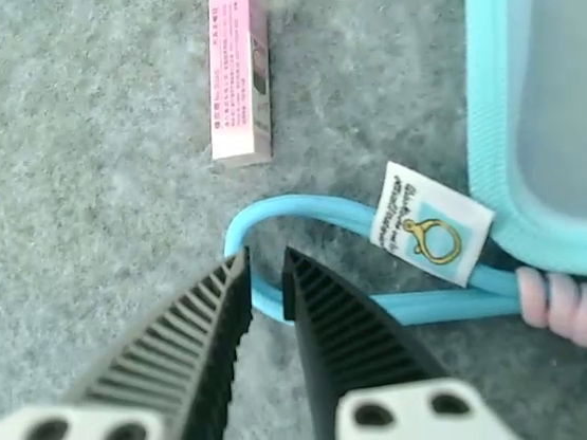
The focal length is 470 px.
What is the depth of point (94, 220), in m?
0.18
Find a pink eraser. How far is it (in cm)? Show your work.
Pixel: (238, 91)
Edge pixels: (210, 77), (269, 75)
Size in the image = sqrt((269 - 210)^2 + (77 - 75)^2) = 59 px
True size ≈ 2.0 cm
Depth = focal length * true size / size in the image = 470 * 2.0 / 59 = 15.9 cm
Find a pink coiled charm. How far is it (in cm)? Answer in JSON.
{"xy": [580, 305], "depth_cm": 11.0}
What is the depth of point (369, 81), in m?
0.15
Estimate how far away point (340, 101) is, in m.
0.15
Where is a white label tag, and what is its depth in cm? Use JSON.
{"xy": [432, 234], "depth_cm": 12.3}
